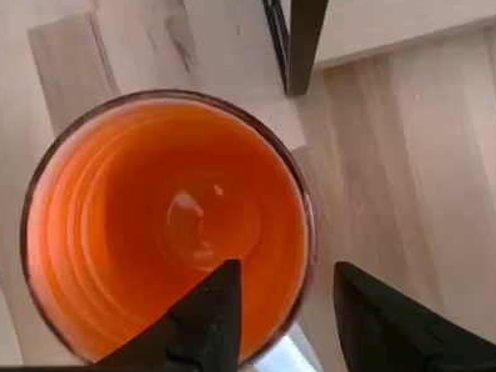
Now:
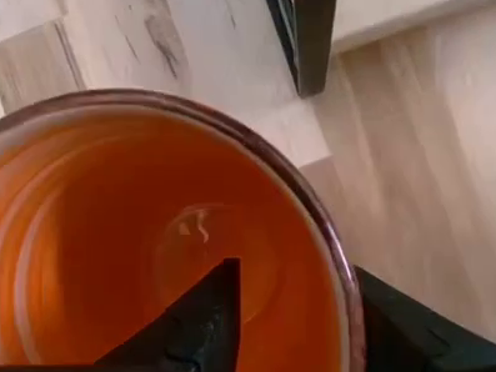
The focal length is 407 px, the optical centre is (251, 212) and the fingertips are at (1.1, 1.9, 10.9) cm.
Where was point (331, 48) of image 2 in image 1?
[315, 67]
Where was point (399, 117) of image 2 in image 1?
[361, 120]
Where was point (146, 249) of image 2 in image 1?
[161, 207]
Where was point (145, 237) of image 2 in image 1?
[162, 198]
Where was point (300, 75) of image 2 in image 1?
[289, 83]
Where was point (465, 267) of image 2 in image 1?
[401, 240]
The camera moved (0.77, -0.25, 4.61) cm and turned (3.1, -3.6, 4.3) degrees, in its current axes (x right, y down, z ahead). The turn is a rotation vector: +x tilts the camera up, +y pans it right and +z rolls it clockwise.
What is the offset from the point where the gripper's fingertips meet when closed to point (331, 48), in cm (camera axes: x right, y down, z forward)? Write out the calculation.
Same point in image 1: (315, 67)
Lens distortion: small
Corrected for the turn = (315, 67) rotated by (-3.1, 3.6, -4.3) degrees = (330, 85)
Disparity in y = 85 − 48 = 37 px
Pixels from centre = 85 − 212 = -127 px
Depth = (focal length × move down − pixels from centre × move ahead) / disparity = (407 × (-0.25) − (-127) × 4.61) / 37 = (-101.75 − (-585.47)) / 37 = 483.72 / 37 = 13.1 cm
Right of the camera = (x − centre x) × depth / focal length = (331 − 251) × 13.1 / 407 = 2.6 cm
Down from the camera = (y − centre y) × depth / focal length = (48 − 212) × 13.1 / 407 = -5.3 cm
Offset = (right, down, depth) − fingertips = (2.6, -5.3, 13.1) − (1.1, 1.9, 10.9) = (1.5, -7.2, 2.2) cm
If I closed now, would that point be between the fingertips? no
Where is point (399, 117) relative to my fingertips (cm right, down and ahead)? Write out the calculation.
Same point in image 1: (361, 120)
Lens distortion: small
Corrected for the turn = (361, 120) rotated by (-3.1, 3.6, -4.3) degrees = (381, 132)
Disparity in x = 381 − 399 = -18 px
Pixels from centre = 381 − 251 = 130 px
Depth = (focal length × move right − pixels from centre × move ahead) / disparity = (407 × 0.77 − 130 × 4.61) / (-18) = (313.39 − 599.3) / (-18) = -285.91 / (-18) = 15.9 cm
Right of the camera = (x − centre x) × depth / focal length = (399 − 251) × 15.9 / 407 = 5.8 cm
Down from the camera = (y − centre y) × depth / focal length = (117 − 212) × 15.9 / 407 = -3.7 cm
Offset = (right, down, depth) − fingertips = (5.8, -3.7, 15.9) − (1.1, 1.9, 10.9) = (4.7, -5.6, 5.0) cm
If I closed now, would that point be between the fingertips? no
